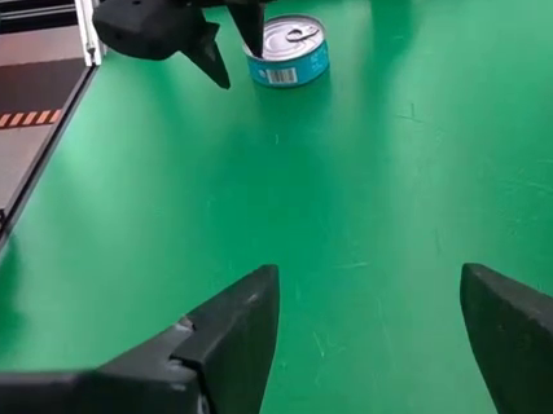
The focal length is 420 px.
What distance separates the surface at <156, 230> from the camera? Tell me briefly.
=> Roughly 0.345m from the viewpoint.
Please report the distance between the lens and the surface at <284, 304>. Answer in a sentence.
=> Its depth is about 0.281m.
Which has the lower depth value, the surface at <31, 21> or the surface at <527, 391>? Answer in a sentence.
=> Pretty sure it's the surface at <527, 391>.
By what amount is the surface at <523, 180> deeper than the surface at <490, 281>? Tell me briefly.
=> Roughly 0.212m.
